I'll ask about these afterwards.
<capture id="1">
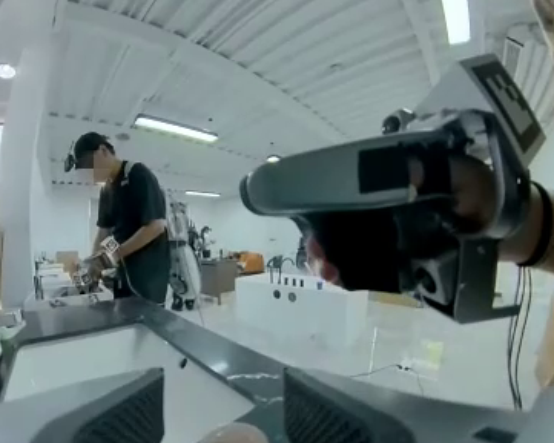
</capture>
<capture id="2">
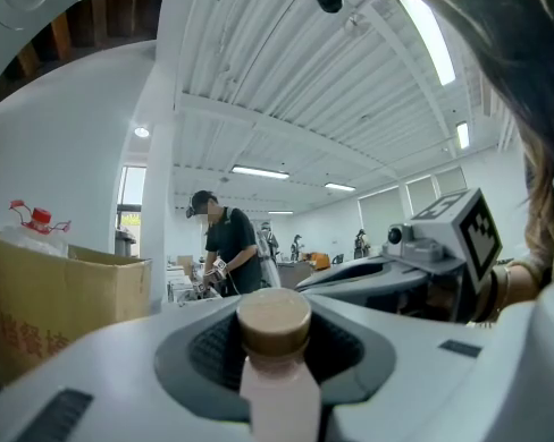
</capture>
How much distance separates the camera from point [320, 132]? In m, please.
2.55
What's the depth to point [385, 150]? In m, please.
3.11
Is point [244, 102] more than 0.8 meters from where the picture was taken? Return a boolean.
True
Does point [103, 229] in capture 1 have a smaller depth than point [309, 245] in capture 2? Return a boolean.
True
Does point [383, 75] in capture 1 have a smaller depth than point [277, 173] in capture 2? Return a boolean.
True
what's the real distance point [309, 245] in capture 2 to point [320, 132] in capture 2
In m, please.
3.96
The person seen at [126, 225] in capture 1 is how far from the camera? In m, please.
1.04
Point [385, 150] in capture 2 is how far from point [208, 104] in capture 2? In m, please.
3.42
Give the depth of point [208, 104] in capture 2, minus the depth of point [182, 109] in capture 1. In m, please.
-1.25
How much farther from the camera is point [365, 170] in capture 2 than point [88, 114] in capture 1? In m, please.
1.67
